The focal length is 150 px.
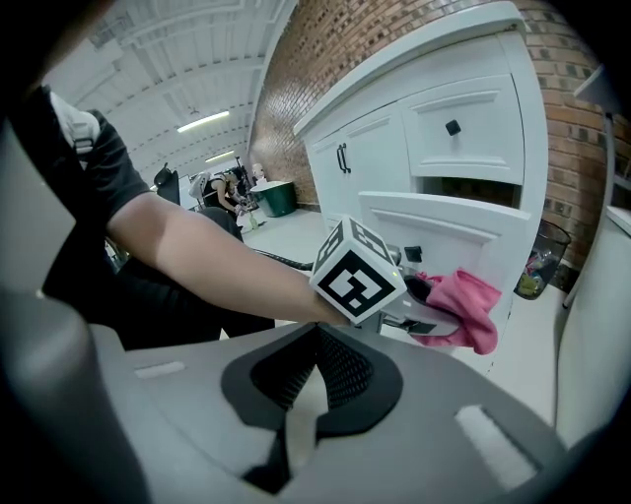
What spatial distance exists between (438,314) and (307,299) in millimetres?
152

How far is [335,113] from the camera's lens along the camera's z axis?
479 millimetres

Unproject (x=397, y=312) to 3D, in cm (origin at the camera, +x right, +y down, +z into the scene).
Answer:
(7.6, 5.9, 12.7)

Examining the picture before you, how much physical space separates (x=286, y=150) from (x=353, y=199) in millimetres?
2162

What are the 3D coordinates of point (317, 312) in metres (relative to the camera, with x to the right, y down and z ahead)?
(0.000, 0.071, 0.165)

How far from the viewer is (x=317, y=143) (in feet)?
2.226

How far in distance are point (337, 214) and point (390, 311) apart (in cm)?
75.5

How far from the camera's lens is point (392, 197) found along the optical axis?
23.5cm

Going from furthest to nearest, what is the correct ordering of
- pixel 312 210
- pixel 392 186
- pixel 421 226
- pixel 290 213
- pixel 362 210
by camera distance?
1. pixel 290 213
2. pixel 312 210
3. pixel 392 186
4. pixel 362 210
5. pixel 421 226

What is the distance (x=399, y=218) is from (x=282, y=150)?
275.0 centimetres

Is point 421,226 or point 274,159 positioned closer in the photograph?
point 421,226

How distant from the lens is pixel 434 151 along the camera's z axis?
276 mm

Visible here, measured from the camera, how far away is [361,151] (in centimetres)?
48.3

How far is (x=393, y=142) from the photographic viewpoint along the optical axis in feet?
1.178

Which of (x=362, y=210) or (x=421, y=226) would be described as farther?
(x=362, y=210)

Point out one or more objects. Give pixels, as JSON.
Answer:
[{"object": "brick wall", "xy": [392, 35]}]

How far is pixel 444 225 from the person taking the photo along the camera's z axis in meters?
0.175

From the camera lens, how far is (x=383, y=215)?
0.275 m
